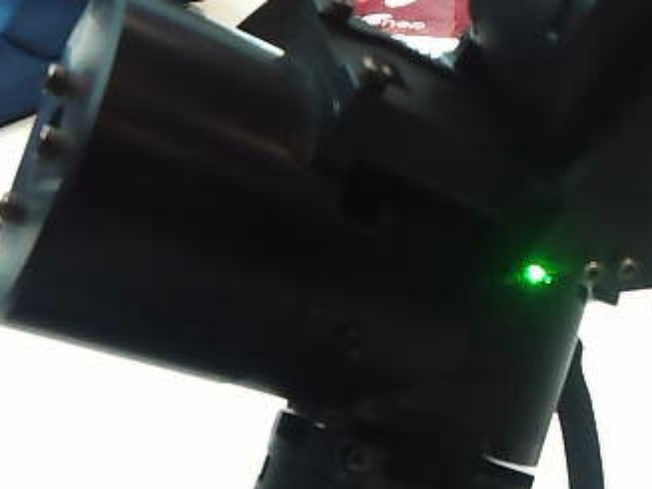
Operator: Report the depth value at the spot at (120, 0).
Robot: 14.3 centimetres.
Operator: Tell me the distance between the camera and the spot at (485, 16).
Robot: 16.9 centimetres.
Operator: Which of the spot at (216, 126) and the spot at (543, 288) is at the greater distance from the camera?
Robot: The spot at (543, 288).
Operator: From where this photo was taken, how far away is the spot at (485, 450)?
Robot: 16.6 centimetres.
